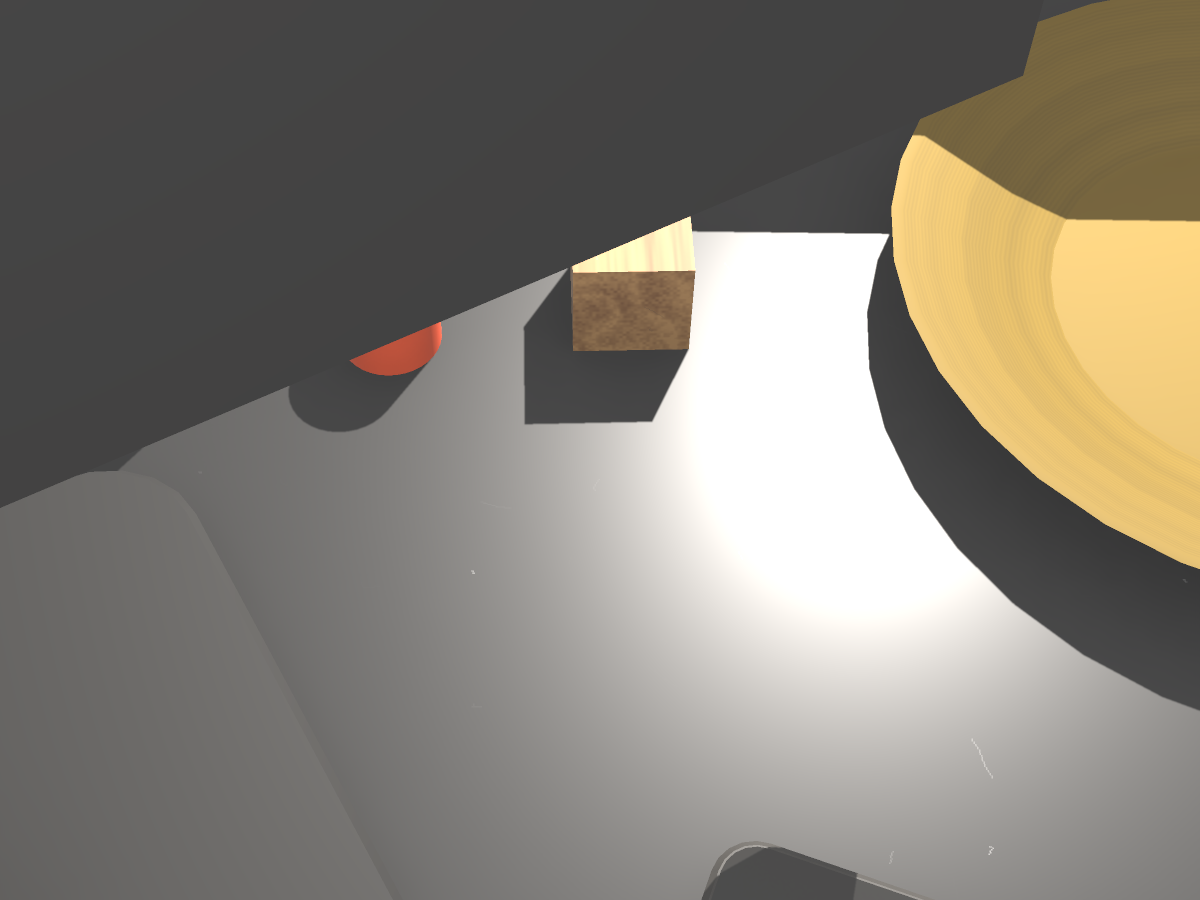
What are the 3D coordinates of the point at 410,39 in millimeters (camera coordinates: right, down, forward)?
(-28, -60, 250)

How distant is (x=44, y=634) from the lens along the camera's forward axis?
38.7 cm

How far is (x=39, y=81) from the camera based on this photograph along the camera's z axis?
222mm

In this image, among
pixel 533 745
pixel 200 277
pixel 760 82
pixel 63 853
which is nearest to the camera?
pixel 200 277

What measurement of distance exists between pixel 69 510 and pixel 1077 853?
24.4cm

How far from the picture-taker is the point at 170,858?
0.356m

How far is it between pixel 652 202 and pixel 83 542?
0.174m

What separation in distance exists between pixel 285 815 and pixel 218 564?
67 mm

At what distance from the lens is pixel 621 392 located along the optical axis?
0.443m

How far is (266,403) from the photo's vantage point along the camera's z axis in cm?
44.0

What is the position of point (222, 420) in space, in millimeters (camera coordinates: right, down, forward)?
(-96, -8, 436)

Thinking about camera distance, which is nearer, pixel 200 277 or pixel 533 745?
pixel 200 277

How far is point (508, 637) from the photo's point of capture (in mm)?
400

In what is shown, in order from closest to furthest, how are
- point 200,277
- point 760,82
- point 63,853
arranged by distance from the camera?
point 200,277 → point 760,82 → point 63,853

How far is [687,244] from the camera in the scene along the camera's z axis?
0.433 m

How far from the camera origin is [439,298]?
29.6 centimetres

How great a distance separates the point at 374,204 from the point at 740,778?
0.169 m

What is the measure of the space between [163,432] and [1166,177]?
31.8cm

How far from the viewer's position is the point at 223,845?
35.8 centimetres

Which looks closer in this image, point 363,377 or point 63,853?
point 63,853

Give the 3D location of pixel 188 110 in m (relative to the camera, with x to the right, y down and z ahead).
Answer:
(-0.057, -0.047, 0.238)

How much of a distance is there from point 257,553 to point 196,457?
3.4 centimetres

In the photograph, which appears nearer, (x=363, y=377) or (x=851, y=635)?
(x=851, y=635)
